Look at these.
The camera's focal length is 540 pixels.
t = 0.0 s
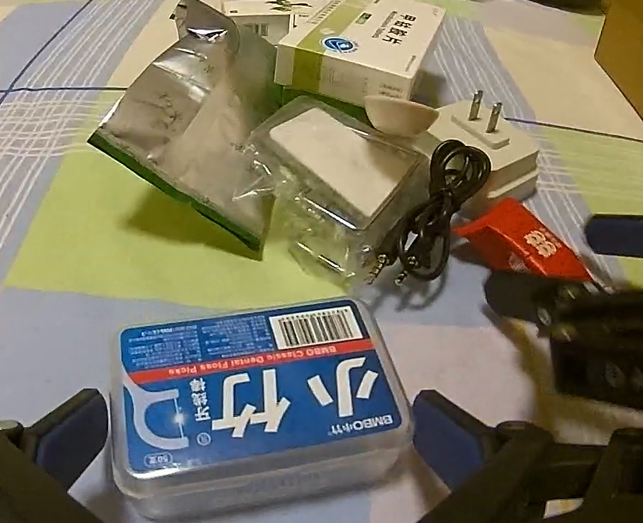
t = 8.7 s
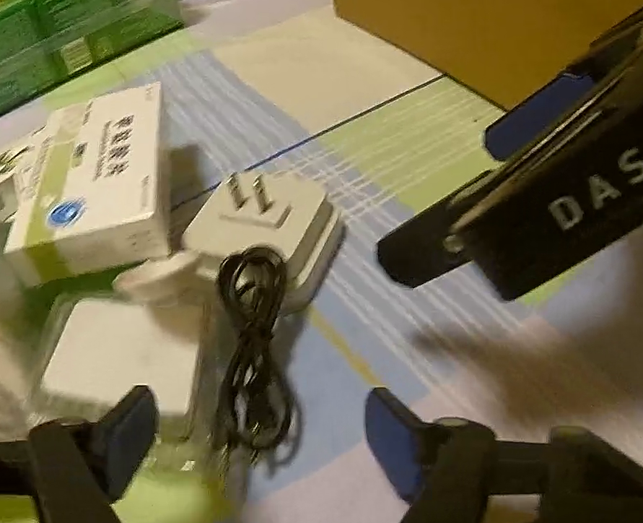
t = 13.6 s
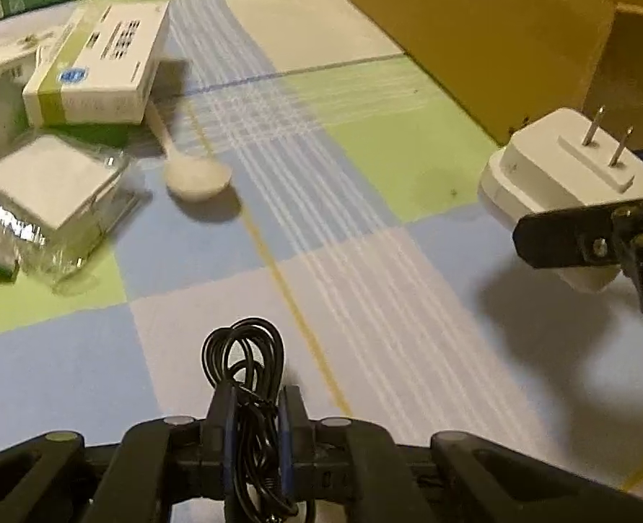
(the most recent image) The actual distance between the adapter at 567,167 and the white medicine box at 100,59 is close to 26 cm.
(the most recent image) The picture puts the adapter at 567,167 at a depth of 17 cm.
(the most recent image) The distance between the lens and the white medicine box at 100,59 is 28 cm.
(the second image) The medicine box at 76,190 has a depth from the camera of 22 cm.
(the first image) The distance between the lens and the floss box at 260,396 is 14 cm.
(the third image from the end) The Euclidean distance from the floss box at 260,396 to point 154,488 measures 4 cm.
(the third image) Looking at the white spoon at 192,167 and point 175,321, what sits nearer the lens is point 175,321.
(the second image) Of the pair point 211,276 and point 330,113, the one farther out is point 330,113.
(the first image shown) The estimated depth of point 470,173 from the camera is 23 cm.
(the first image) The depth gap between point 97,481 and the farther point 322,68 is 11 cm.
